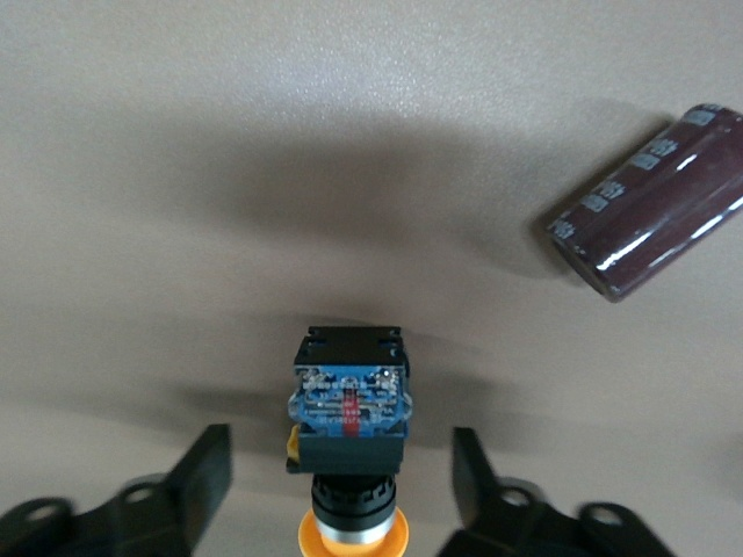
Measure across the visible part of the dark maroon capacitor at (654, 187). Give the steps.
Real span ≈ 2.8 cm
Edge pixels: (631, 157), (696, 241)
Apparent span = √((696 − 631)² + (241 − 157)²) = 106 px
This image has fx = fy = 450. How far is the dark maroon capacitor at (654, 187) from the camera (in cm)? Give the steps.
Depth = focal length × real span ÷ apparent span = 450 × 2.8 ÷ 106 = 11.9 cm
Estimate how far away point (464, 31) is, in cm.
12.5
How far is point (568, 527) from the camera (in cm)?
10.5
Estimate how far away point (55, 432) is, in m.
0.17
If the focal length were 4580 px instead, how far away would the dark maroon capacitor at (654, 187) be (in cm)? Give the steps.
Depth = focal length × real span ÷ apparent span = 4580 × 2.8 ÷ 106 = 121.0 cm
